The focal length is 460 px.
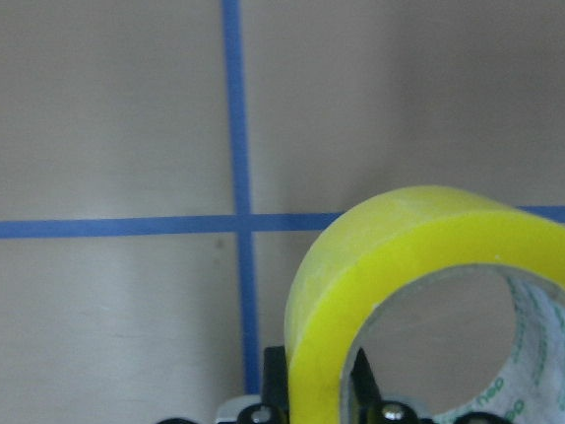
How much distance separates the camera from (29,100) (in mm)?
247

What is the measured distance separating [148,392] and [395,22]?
9.94 inches

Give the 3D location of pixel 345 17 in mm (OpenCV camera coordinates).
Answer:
(33, -104, 244)

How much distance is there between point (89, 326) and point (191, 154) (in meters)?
0.117

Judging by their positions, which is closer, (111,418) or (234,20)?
(234,20)

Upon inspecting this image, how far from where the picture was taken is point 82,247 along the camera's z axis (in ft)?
0.845

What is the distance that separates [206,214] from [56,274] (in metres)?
0.093

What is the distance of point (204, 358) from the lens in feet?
0.874

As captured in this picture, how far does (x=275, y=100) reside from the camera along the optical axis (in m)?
0.249

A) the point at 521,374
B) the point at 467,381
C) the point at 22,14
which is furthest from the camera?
the point at 467,381

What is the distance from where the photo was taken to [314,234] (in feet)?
0.847

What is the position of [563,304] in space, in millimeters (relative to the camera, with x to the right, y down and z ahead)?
(83, 27, 134)

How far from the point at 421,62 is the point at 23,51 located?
21.6 cm

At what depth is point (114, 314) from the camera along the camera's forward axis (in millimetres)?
263

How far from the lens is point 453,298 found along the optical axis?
26.3cm

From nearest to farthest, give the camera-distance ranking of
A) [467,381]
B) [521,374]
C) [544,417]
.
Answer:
1. [544,417]
2. [521,374]
3. [467,381]

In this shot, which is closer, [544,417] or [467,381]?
[544,417]

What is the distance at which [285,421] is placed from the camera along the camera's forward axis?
11.4 centimetres

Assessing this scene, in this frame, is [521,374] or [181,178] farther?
[181,178]

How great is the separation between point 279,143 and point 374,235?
0.131m

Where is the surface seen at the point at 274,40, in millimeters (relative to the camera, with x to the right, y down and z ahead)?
(-5, -92, 245)

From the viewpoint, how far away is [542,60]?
248 millimetres
